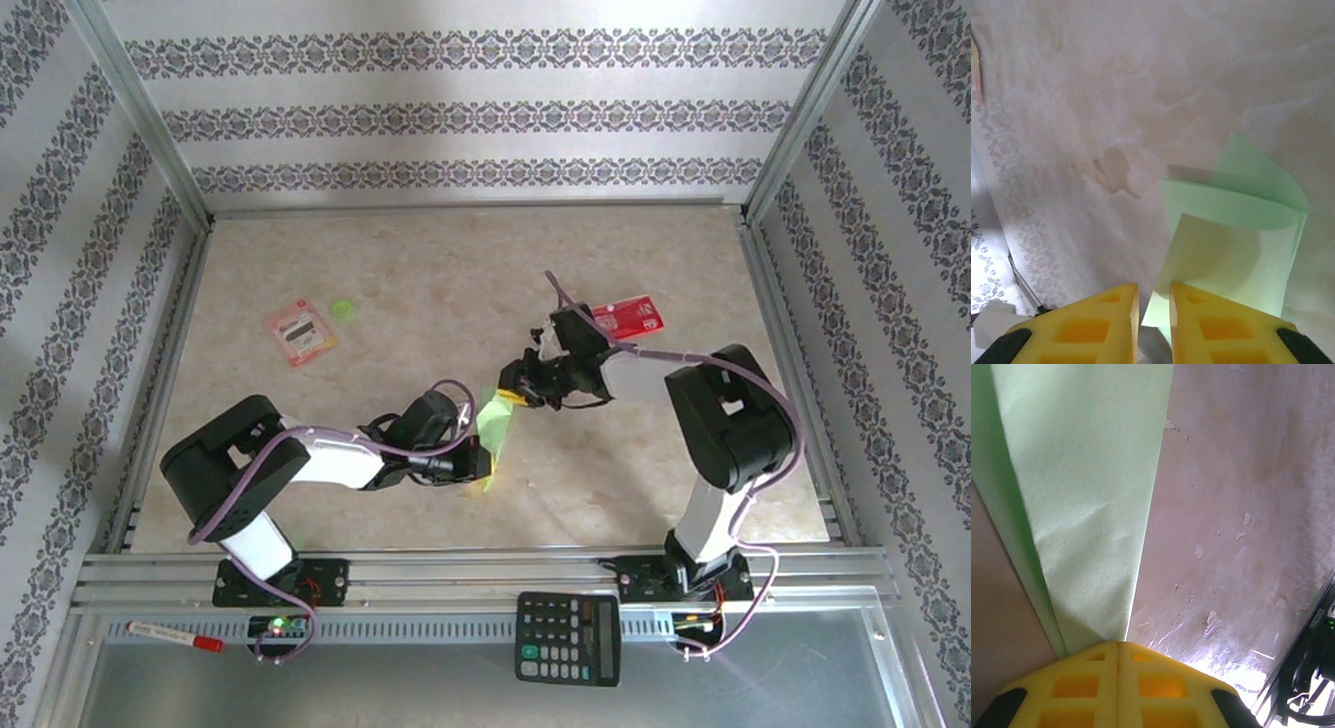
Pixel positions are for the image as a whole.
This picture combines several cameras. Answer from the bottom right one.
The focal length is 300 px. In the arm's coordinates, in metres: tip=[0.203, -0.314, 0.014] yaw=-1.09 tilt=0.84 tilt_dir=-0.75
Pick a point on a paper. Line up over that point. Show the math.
Paper: pixel (1082, 516)
Going straight down, the gripper lands at: (1111, 653)
Error right in the image ≈ -0.013 m
Error up in the image ≈ 0.045 m
Image right, in the arm's axes = (cos(yaw), sin(yaw)) = (cos(-1.09), sin(-1.09)) = (0.462, -0.887)
Image up, in the arm's axes = (-sin(yaw), cos(yaw)) = (0.887, 0.462)
Move = error right × image right + error up × image up = -0.013 × (0.462, -0.887) + 0.045 × (0.887, 0.462) = (0.034, 0.032) m
Target = tip + move = (0.203, -0.314) + (0.034, 0.032) = (0.237, -0.282) m
Length of the move = √(0.034² + 0.032²) = 0.047 m
Lined up already (within 0.02 m)? 0.047 ≥ 0.02, so no
